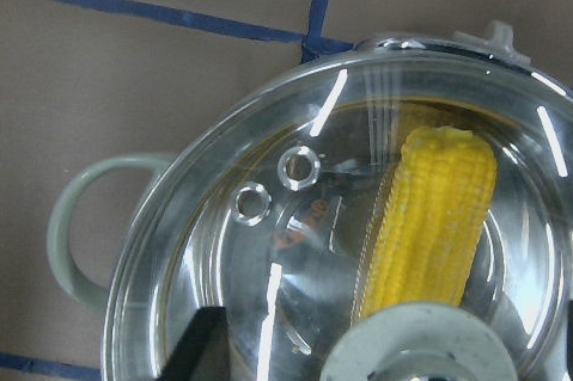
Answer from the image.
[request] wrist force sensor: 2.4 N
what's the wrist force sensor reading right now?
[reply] 2.4 N
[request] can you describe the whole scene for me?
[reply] a pot with a clear glass lid sits on a brownish surface marked with blue lines, and a yellow ear of corn can be seen through the glass. the lid has a pale round knob, and there's a light greenish handle on the left side of the pot. dark, blurry shapes show at the bottom edge of the view.
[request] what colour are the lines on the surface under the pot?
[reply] dark blue
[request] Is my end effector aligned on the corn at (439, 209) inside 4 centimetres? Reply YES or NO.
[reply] YES
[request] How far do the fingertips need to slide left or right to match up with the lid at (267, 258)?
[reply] Left 5.9 centimetres
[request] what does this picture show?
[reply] it's a close view from above of a lidded pot with an ear of corn visible through the glass.
